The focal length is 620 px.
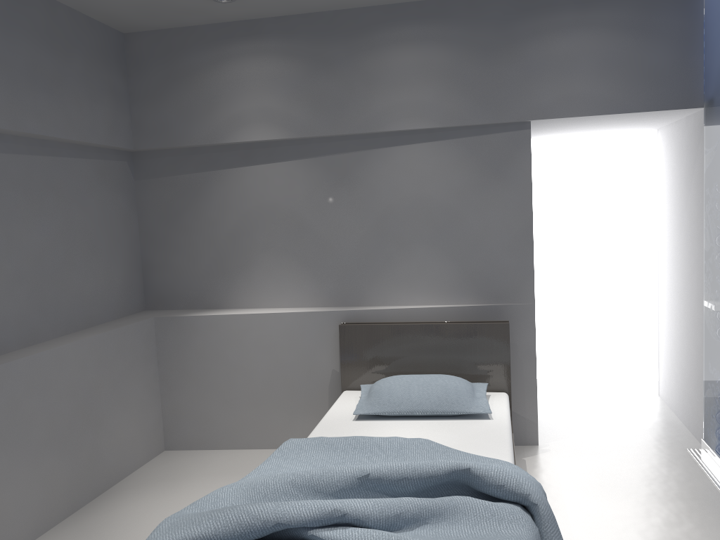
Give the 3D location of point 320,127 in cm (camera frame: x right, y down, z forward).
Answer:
(-25, -89, 391)

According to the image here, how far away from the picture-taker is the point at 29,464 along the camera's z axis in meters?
3.03

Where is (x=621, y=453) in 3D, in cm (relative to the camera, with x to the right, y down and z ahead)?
(156, 110, 372)

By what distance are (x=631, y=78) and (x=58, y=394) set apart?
141 inches

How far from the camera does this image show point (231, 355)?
4.03 meters

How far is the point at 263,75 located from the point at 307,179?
71cm

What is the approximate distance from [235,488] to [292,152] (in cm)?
229

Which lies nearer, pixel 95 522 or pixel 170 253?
pixel 95 522

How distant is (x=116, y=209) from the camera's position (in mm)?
4073

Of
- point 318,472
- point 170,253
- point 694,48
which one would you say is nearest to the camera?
point 318,472

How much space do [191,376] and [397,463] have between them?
2.17 m

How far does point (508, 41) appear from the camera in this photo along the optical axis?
366cm

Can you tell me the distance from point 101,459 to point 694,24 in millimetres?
4136

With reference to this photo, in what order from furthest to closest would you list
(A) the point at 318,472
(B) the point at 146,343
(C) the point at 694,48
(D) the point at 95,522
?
(B) the point at 146,343 → (C) the point at 694,48 → (D) the point at 95,522 → (A) the point at 318,472

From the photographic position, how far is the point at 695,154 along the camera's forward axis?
3746 mm

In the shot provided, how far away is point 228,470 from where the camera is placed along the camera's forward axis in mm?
3778

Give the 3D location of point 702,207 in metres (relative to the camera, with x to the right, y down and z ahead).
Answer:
(2.00, -0.37, 3.65)

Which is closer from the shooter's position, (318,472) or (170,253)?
(318,472)

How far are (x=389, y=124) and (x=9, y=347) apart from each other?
2.43 m

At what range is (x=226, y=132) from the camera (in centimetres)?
402

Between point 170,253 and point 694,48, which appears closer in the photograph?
point 694,48

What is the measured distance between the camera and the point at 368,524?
201 cm

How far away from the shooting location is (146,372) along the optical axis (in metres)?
3.97
